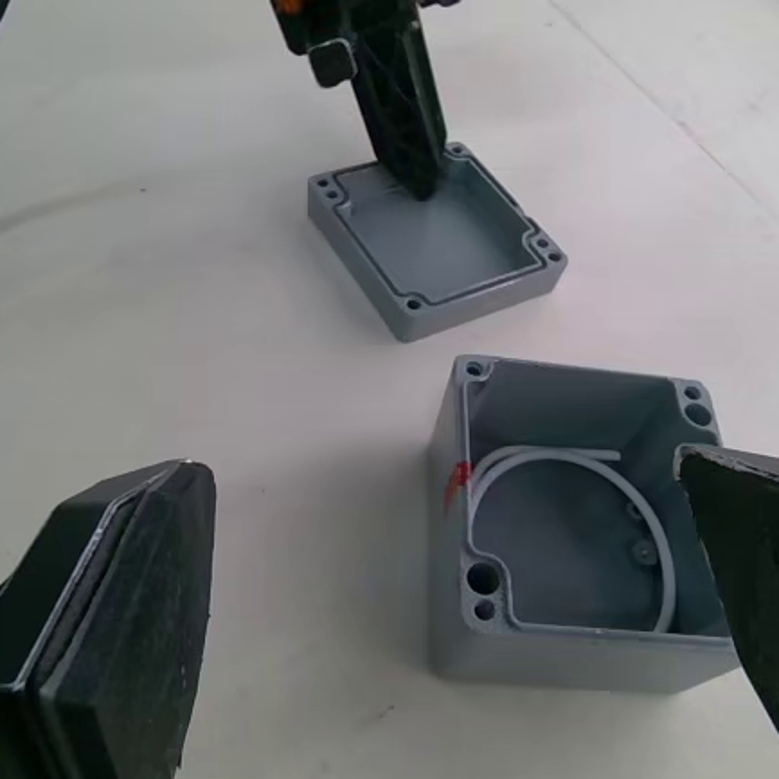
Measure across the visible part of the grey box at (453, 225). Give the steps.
Physical size ~ 6.9 cm
Edge pixels: (346, 264), (517, 203)
Size in pixels = sqrt((517 - 346)**2 + (264 - 203)**2) = 182 px
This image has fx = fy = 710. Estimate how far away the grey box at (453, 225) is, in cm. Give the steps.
Distance from the camera = focal length * physical size / size in pixels = 710 * 6.9 / 182 = 26.9 cm
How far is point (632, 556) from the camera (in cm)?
20.1
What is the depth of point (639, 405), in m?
0.200
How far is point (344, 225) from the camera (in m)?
0.252
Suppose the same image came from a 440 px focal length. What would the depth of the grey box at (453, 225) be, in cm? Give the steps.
Distance from the camera = focal length * physical size / size in pixels = 440 * 6.9 / 182 = 16.7 cm
